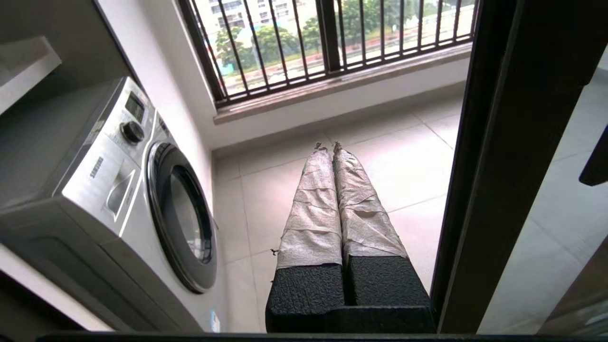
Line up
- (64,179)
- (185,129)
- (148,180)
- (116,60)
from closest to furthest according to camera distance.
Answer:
1. (64,179)
2. (148,180)
3. (116,60)
4. (185,129)

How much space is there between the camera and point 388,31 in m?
1.96

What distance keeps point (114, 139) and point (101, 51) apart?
1.679 feet

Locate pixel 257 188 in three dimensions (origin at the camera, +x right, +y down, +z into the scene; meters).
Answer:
(-0.254, 0.067, 1.695)

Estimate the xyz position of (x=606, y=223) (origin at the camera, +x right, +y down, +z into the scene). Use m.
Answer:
(1.190, 0.185, 1.201)

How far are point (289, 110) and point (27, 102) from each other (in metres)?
1.26

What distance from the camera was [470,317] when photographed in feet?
1.44

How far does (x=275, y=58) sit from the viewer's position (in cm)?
196.5

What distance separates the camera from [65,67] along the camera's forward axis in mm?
1033

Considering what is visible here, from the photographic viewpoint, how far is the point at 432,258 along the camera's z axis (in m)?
1.22

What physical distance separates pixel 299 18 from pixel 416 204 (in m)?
1.27

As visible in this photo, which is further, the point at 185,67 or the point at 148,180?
the point at 185,67

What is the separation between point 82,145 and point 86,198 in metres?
0.15

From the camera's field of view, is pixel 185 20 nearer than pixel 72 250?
No

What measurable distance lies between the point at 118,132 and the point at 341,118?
142.7 centimetres

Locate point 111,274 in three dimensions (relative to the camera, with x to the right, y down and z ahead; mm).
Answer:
(-391, 200, 627)

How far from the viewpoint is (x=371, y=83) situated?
189.7cm

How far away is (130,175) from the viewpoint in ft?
2.34

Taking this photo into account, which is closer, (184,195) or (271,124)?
(184,195)

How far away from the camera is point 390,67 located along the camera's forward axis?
1.95 metres

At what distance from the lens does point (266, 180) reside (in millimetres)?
1734

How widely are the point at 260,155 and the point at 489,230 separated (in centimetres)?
166.7

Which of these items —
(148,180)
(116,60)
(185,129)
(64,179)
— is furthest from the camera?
(185,129)
